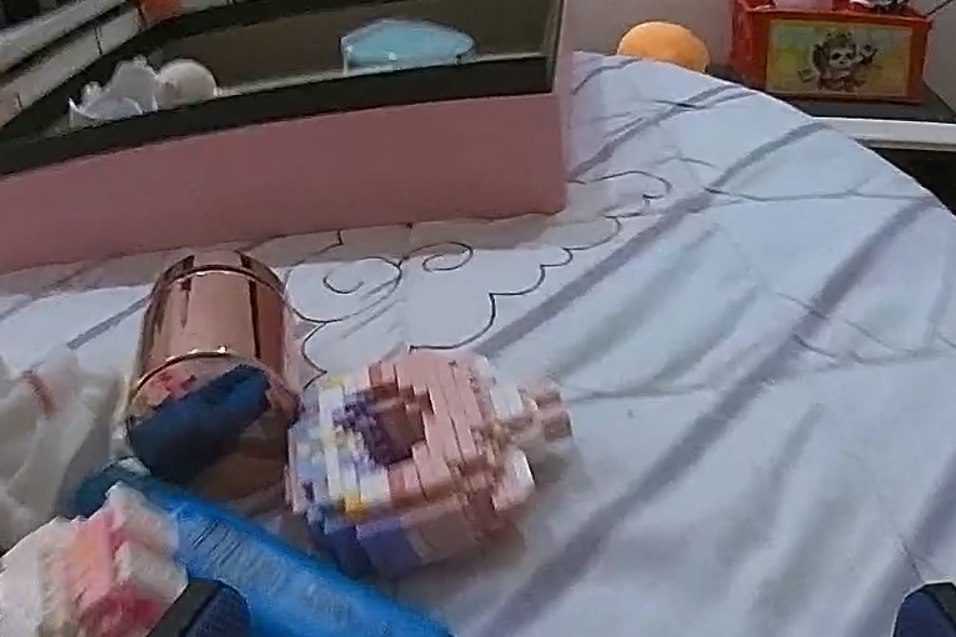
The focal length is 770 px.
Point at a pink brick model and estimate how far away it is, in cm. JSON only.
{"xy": [411, 465], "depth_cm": 15.2}
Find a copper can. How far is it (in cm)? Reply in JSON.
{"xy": [218, 307], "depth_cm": 17.8}
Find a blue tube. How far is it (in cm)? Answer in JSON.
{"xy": [321, 622], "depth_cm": 13.6}
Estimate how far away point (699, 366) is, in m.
0.199
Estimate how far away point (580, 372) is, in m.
0.201
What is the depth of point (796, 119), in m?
0.333
